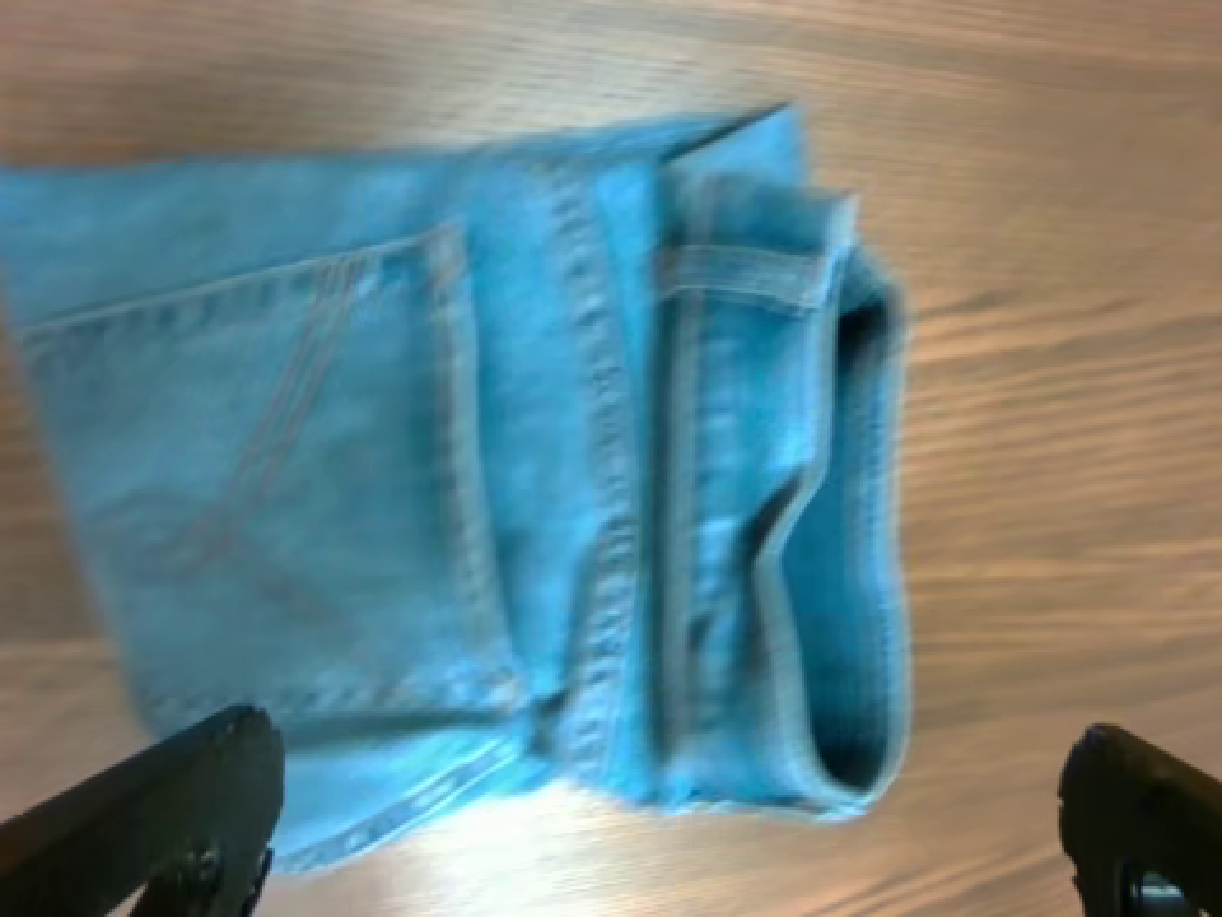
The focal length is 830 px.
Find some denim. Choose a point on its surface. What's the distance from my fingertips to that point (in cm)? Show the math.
Where the fingertips would meet: pixel (668, 753), depth ≈ 9.5 cm
Denim: pixel (462, 393), depth ≈ 22.1 cm
Ahead = object depth − fingertip depth = 22.1 − 9.5 = 12.6 cm
Right of the fingertips ≈ -5.6 cm
Down from the fingertips ≈ -5.2 cm
Straight-line distance = √(ahead² + right² + down²) = √(12.6² + (-5.6)² + (-5.2)²) = 14.7 cm
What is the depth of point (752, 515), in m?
0.235
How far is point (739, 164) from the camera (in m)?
0.295
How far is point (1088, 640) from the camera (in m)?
0.409
